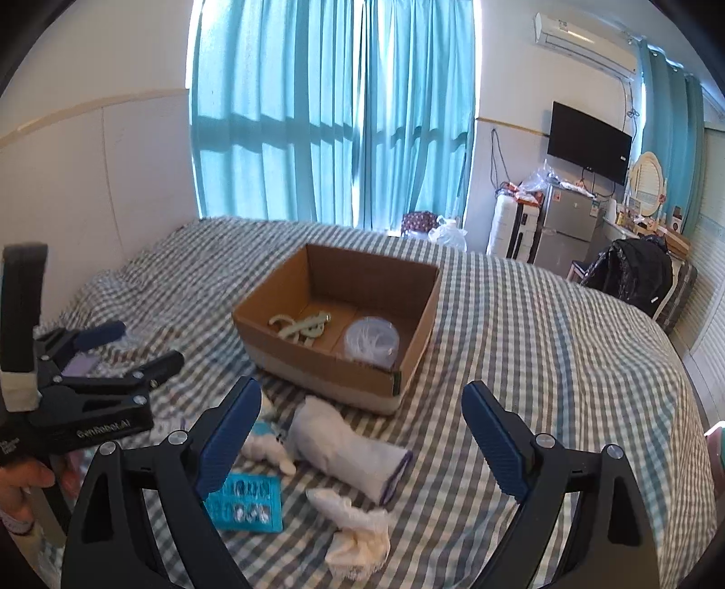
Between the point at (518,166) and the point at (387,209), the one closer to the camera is the point at (518,166).
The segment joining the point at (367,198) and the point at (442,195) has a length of 2.1 feet.
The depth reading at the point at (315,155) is 5.0 feet.
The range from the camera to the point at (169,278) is 1.8 feet.
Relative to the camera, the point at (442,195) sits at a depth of 7.1 feet.
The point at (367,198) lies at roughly 7.6 feet from the camera.
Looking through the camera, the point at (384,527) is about 0.6 feet away.
